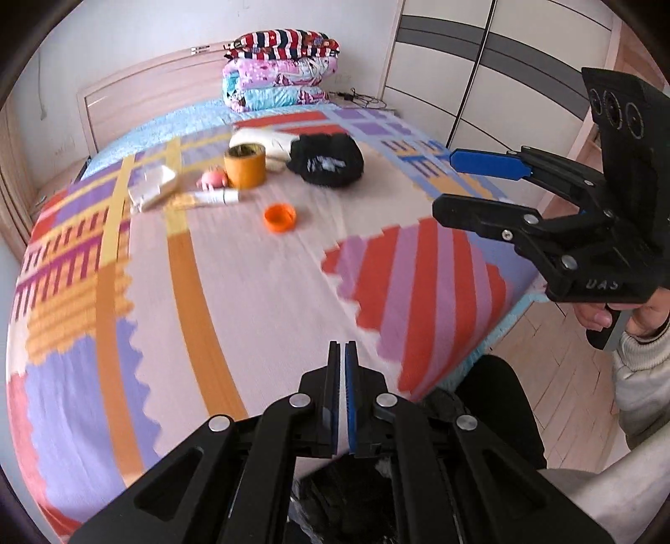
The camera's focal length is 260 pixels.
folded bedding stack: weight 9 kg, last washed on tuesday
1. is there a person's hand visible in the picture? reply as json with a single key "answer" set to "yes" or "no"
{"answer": "yes"}
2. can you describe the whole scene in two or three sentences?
a bed with a brightly patterned sheet fills most of the view, with a few small items scattered on it and folded bedding stacked near the headboard. black gripper jaws come in from the bottom, and someone on the right is holding another black gripper with a blue tip. a pale wardrobe with dark bands stands behind, next to a wood-look floor.
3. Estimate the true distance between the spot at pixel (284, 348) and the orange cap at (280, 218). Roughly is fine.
Around 13 centimetres, point to point.
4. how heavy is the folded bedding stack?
the folded bedding stack weighs 9 kg.
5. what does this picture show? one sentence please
a wide-angle view of a bedroom where black gripper jaws reach toward a colorful bed with a few small objects lying on it.
